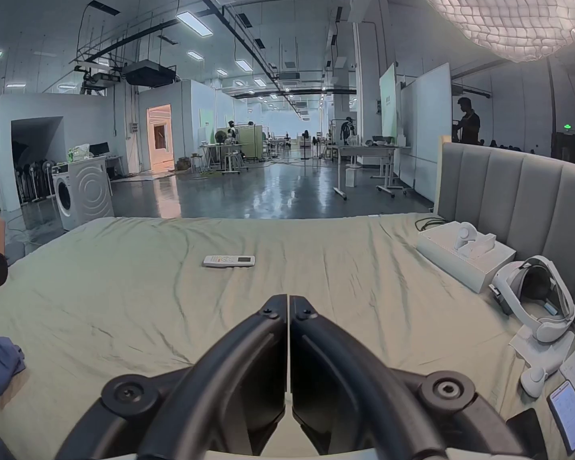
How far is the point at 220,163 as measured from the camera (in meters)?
6.100

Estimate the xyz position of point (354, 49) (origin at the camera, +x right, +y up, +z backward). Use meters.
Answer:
(2.074, 5.404, -5.271)

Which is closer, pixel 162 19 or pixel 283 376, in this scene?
pixel 283 376

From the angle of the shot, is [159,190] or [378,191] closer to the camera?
[378,191]

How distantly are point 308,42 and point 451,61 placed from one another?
14.923 ft

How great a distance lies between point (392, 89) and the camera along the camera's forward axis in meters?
3.198

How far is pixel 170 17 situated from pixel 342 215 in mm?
5664

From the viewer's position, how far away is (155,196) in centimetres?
388.4

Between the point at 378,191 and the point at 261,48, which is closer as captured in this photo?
the point at 378,191

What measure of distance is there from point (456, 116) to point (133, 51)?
28.776 feet

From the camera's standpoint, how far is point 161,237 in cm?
87.6

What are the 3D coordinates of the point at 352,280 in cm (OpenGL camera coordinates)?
(17.1, -13.8, -58.9)

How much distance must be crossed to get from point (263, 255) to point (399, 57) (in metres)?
6.849

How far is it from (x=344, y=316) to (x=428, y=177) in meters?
3.108

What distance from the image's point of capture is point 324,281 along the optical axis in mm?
598

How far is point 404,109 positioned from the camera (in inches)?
131.75

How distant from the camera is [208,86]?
6325 millimetres

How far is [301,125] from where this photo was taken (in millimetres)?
6499

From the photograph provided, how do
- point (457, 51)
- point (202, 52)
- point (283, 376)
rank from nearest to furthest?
point (283, 376), point (457, 51), point (202, 52)

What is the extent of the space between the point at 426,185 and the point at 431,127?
0.823 metres

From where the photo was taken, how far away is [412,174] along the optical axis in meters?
3.394

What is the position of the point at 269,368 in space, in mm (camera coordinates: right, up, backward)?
(-7, -52, -76)

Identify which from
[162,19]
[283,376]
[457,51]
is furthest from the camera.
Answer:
[457,51]
